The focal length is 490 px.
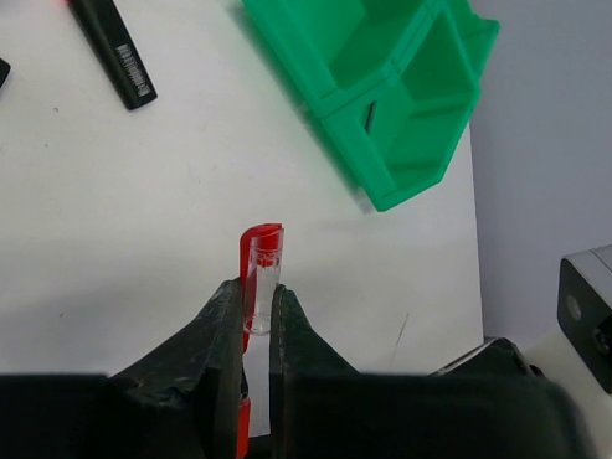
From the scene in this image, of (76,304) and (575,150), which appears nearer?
(76,304)

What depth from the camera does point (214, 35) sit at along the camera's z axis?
1.230ft

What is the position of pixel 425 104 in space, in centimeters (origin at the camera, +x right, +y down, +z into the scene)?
(13.6, -14.2, 56.9)

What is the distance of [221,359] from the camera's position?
0.287 ft

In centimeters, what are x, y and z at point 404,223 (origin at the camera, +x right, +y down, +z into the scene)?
(11.3, -0.6, 57.5)

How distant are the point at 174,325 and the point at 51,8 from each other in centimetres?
21.4

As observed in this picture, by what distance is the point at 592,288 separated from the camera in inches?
6.80

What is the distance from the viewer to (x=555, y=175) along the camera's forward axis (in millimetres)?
697

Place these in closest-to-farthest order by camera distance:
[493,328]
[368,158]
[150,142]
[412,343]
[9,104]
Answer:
[9,104]
[150,142]
[368,158]
[412,343]
[493,328]

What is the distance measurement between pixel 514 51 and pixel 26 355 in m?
0.729

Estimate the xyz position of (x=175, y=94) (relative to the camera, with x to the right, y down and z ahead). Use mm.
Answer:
(-93, -96, 345)

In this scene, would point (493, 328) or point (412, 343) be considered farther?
point (493, 328)

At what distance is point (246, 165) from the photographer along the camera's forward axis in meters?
0.392

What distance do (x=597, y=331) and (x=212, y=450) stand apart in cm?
16.0

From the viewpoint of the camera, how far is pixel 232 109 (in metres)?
0.385

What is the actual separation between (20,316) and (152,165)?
126mm

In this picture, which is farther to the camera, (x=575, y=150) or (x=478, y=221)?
(x=478, y=221)

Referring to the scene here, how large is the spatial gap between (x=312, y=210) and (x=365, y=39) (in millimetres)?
175

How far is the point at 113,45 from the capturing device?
0.971 ft

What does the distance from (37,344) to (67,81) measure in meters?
0.156

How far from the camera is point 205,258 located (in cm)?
35.8

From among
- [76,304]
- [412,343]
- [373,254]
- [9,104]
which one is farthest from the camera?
[412,343]

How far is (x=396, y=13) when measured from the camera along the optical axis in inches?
18.93
